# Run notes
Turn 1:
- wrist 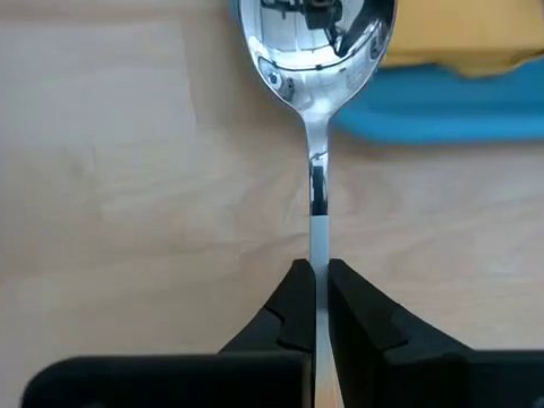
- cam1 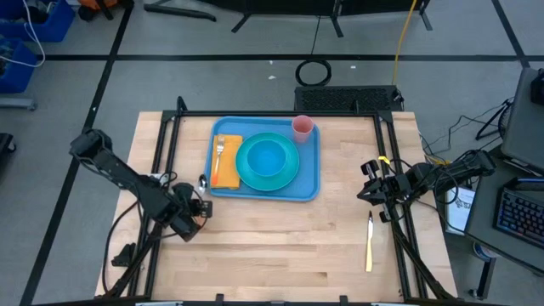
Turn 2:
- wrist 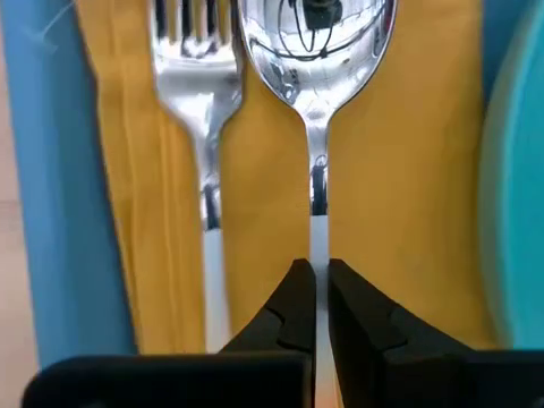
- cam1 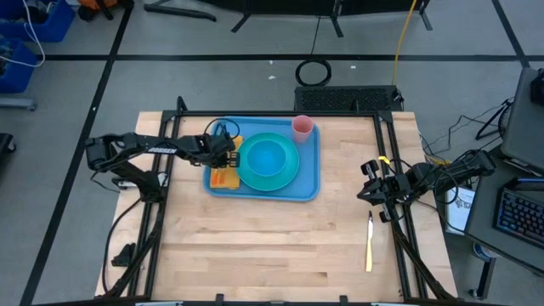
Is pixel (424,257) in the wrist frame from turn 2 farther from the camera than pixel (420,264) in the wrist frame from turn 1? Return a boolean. False
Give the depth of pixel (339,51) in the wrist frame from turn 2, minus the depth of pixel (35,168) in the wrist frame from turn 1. -1.3 inches.
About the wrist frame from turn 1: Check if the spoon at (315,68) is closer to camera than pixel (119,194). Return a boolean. True
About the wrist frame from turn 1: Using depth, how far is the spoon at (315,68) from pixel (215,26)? About 2.9 inches.
